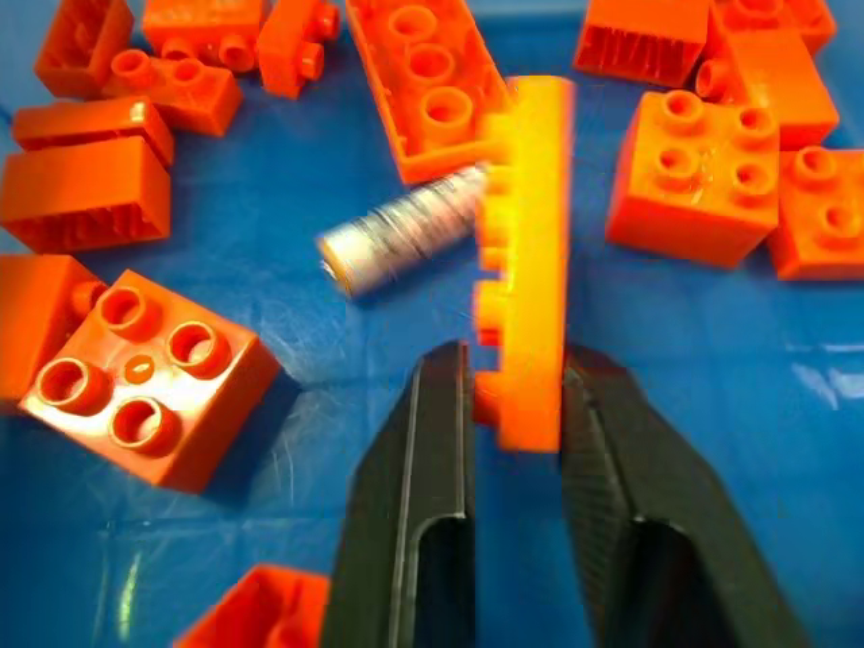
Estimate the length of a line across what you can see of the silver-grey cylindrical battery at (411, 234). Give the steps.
Actual size ~ 1.5 cm
Opposite edges: (395, 200), (423, 258)
Size in the image = sqrt((423 - 395)**2 + (258 - 200)**2) = 64 px
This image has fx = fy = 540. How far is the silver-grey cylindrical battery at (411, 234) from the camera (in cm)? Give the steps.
Depth = focal length * actual size / size in the image = 540 * 1.5 / 64 = 12.7 cm
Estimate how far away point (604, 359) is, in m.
0.08
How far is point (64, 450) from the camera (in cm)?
11.0
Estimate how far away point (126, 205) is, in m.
0.12
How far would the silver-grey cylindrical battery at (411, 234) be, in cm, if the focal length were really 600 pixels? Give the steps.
Depth = focal length * actual size / size in the image = 600 * 1.5 / 64 = 14.1 cm
